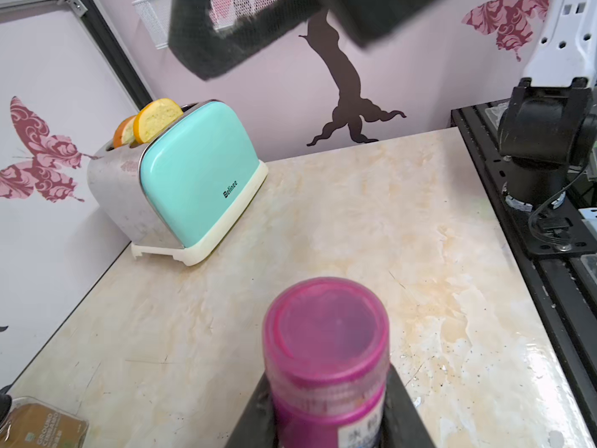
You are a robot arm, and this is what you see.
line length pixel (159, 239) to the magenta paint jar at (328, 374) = 0.508 m
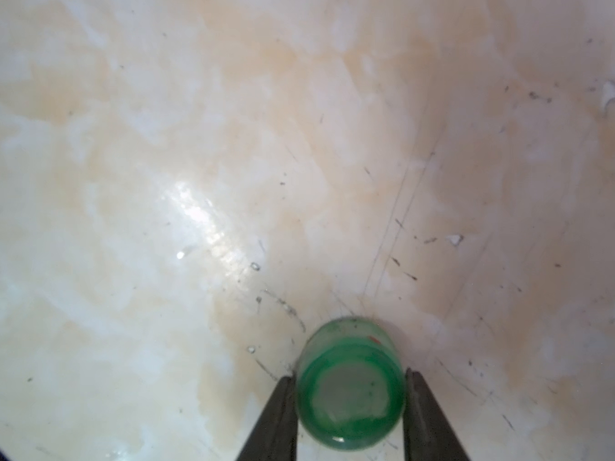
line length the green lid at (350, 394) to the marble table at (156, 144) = 0.086 m
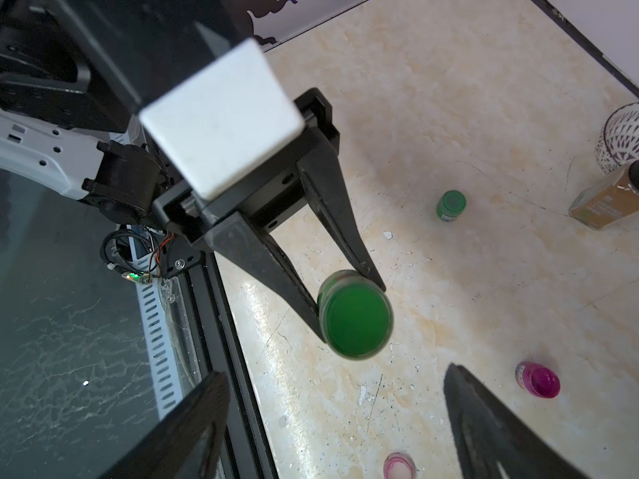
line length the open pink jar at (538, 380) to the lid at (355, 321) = 0.320 m
